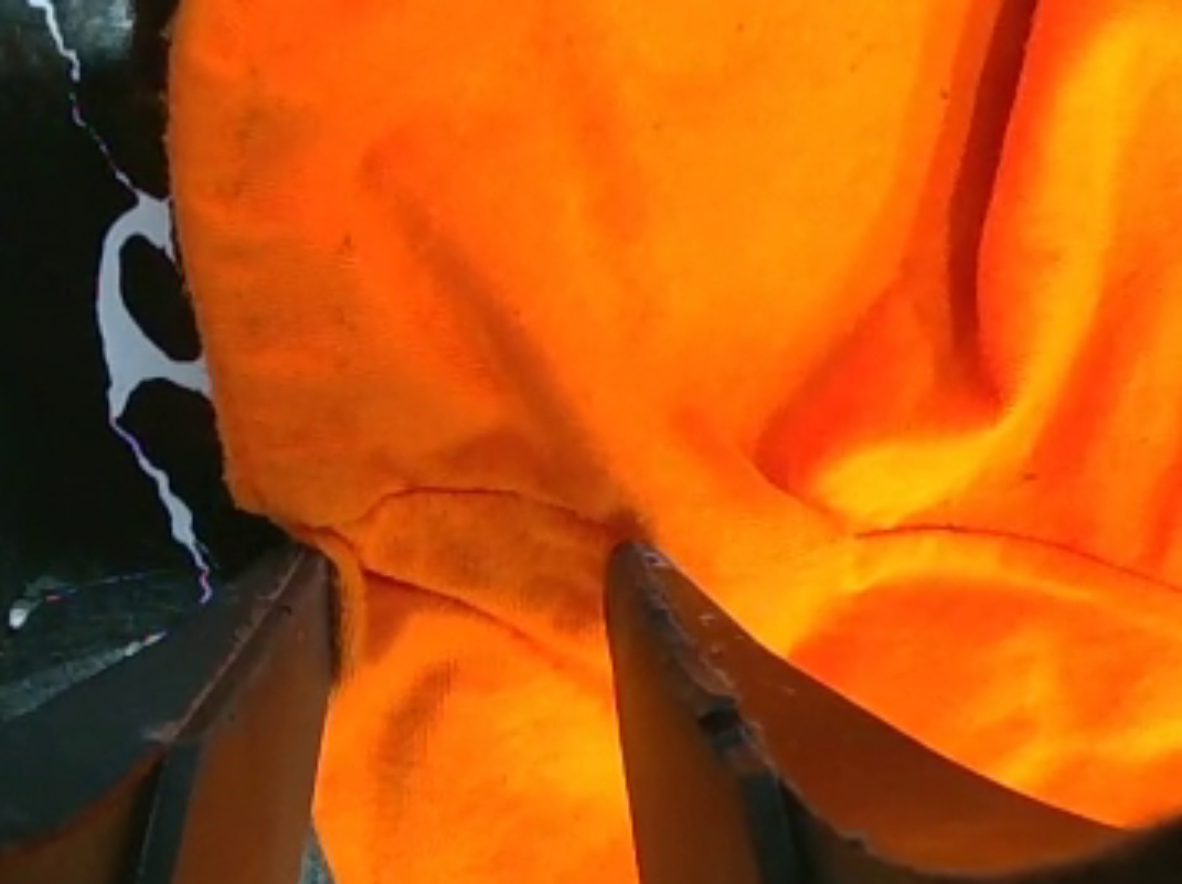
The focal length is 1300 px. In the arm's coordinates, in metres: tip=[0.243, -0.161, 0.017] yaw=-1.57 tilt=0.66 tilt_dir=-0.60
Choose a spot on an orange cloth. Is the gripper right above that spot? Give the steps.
Orange cloth: pixel (739, 110)
Spot straight below the gripper: (439, 559)
Offset right in the picture ≈ 0.036 m
Offset up in the picture ≈ 0.052 m
Picture right, in the arm's axes = (cos(yaw), sin(yaw)) = (cos(-1.57), sin(-1.57)) = (0.001, -1.000)
Picture up, in the arm's axes = (-sin(yaw), cos(yaw)) = (1.000, 0.001)
Move = offset right · picture right + offset up · picture up = 0.036 · (0.001, -1.000) + 0.052 · (1.000, 0.001) = (0.052, -0.036) m
Goal = tip + move = (0.243, -0.161) + (0.052, -0.036) = (0.295, -0.197) m
Distance to move = √(0.052² + (-0.036)²) = 0.063 m
Lined up (within 0.02 m)? 0.063 ≥ 0.02, so no
